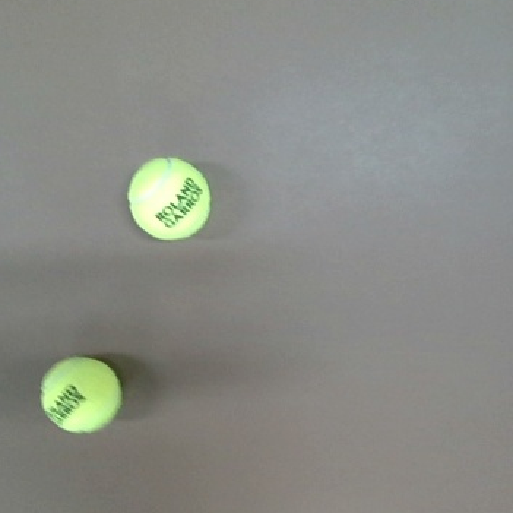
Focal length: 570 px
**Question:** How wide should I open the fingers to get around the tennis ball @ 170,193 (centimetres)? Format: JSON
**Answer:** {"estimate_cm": 7}

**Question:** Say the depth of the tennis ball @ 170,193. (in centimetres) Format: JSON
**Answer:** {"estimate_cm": 45}

